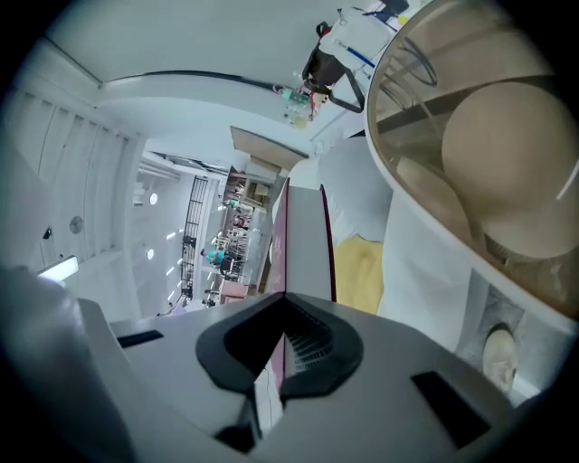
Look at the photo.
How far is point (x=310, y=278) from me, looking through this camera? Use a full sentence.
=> The camera sees point (x=310, y=278) at a depth of 11.4 cm.
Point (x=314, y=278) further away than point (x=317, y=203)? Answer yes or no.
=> No.
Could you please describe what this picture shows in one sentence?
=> A fisheye view from a gripper's camera shows a large, bright indoor workspace turned on its side, with a yellow cloth on a white surface, a big round brownish see-through object close by, and cluttered shelves in the background.
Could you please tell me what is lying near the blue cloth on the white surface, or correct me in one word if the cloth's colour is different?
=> Yellow
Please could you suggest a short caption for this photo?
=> Gripper's sideways view of a bright workspace
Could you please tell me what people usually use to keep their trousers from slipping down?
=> A belt
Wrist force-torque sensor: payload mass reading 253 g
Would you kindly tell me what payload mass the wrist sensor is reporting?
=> 253 g
